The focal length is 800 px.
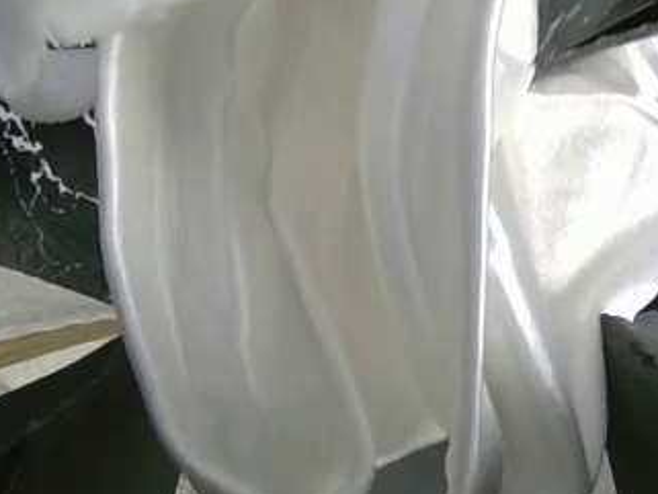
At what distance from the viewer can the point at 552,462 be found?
113mm

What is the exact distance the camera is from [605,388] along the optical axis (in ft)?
0.414

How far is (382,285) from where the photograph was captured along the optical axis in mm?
110

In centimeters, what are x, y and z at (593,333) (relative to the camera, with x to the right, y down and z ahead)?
(4.5, 1.5, 13.2)

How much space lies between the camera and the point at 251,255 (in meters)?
0.111

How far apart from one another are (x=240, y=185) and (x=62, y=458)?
41 mm

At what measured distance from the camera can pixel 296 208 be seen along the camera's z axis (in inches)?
4.42

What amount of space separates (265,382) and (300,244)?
19 mm

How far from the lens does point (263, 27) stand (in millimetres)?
109

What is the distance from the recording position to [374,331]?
11.1 centimetres

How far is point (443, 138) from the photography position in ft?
0.323

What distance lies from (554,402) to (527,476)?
0.037 feet

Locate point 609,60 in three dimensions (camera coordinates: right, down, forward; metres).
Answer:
(0.065, -0.043, 0.178)

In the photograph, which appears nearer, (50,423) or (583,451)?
(50,423)

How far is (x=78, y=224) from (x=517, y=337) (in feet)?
0.793

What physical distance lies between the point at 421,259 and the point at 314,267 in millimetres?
16

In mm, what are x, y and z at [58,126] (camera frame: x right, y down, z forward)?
(-101, -46, 311)

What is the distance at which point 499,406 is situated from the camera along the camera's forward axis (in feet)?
0.358
